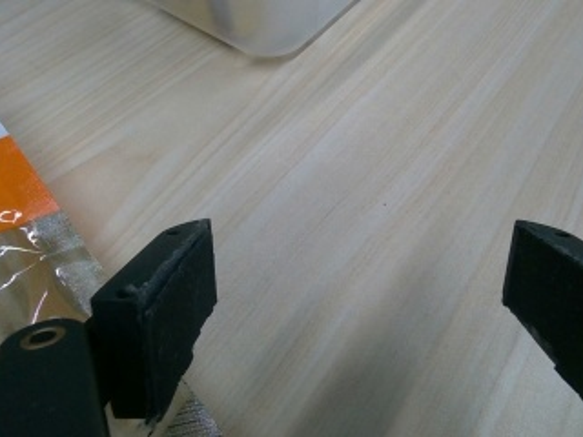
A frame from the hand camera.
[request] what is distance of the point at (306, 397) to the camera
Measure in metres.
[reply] 0.123 m
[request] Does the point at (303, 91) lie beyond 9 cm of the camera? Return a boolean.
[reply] True
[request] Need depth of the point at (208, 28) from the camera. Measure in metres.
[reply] 0.196 m
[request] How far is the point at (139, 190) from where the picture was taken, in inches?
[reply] 6.4 in
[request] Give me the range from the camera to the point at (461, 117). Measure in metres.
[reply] 0.176 m
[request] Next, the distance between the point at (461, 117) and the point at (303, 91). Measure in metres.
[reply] 0.075 m
